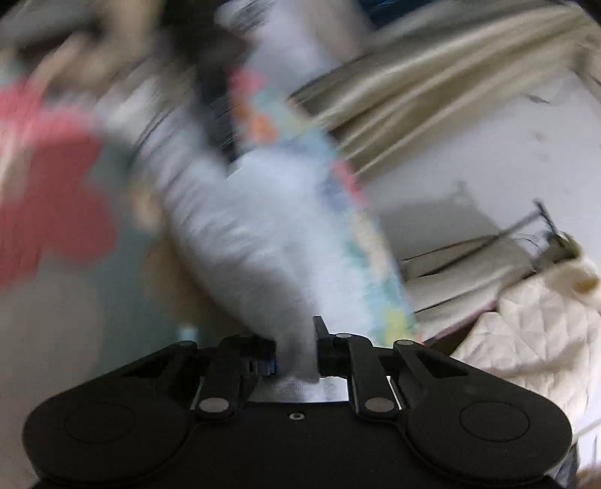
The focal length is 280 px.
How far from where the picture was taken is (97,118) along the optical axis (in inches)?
5.63

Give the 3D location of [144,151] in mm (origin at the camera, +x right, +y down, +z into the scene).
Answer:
(-104, -76, 162)

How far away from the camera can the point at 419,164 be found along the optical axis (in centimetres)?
117.1

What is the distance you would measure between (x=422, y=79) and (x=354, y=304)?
76.5 cm

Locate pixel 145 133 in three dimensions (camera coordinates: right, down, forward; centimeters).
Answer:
(-10.7, -9.1, 16.3)

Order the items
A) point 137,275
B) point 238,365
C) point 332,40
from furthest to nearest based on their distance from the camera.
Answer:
point 332,40 → point 137,275 → point 238,365

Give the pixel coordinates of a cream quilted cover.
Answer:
(533, 339)

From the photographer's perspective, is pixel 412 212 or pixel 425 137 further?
pixel 412 212

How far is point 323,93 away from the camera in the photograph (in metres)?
0.741

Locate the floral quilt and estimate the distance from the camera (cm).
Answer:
[361, 233], 46.5 cm

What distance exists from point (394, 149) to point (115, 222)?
0.969 metres

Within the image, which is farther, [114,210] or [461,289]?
[461,289]

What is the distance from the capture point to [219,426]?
0.050 meters

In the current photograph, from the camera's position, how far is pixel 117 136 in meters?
0.154

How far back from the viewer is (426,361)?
8.0cm

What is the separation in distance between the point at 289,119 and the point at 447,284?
614 mm

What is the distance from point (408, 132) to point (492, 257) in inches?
20.02

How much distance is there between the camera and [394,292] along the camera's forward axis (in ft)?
1.582

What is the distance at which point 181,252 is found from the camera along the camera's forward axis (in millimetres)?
162
